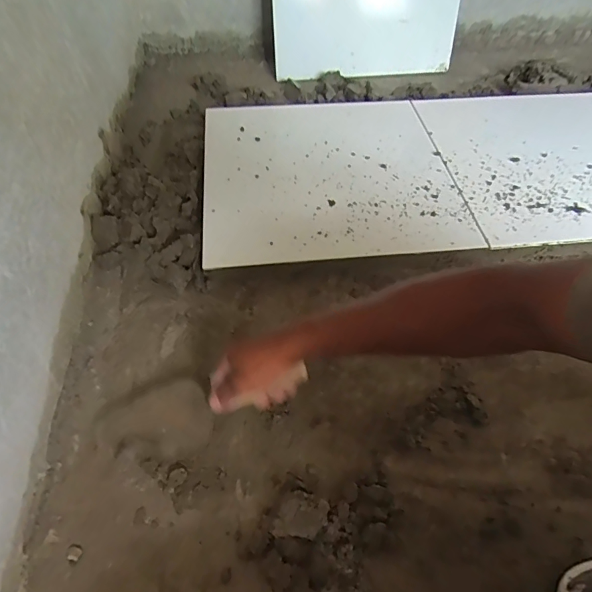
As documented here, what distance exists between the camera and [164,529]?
0.49 metres

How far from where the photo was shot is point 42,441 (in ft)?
1.70

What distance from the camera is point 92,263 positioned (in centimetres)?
70.4

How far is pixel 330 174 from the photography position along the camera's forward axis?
2.685 feet

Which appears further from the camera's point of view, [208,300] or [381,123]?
[381,123]

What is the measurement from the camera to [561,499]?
512 millimetres

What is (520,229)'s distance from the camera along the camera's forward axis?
0.74m

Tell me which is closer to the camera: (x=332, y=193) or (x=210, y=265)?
(x=210, y=265)

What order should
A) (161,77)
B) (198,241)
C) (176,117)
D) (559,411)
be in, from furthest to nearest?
(161,77) → (176,117) → (198,241) → (559,411)

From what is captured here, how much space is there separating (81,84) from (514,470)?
90.7cm

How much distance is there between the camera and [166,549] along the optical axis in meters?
0.48

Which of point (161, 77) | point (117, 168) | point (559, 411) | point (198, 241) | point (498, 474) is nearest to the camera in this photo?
point (498, 474)

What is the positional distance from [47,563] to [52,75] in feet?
2.14

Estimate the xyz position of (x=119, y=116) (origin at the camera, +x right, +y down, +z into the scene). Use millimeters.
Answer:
(-396, -402, 926)

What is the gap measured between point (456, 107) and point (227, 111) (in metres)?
0.54

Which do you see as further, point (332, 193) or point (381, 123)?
point (381, 123)

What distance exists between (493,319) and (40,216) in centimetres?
56.6

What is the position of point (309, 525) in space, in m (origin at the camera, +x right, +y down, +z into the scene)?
(0.015, 0.257, 0.461)

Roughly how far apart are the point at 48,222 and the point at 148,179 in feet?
0.89

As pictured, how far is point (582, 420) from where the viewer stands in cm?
58.2

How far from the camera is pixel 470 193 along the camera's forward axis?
79.4cm

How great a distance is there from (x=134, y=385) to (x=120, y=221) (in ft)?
1.06

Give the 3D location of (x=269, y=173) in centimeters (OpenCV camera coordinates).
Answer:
(-5.2, -24.2, 81.8)
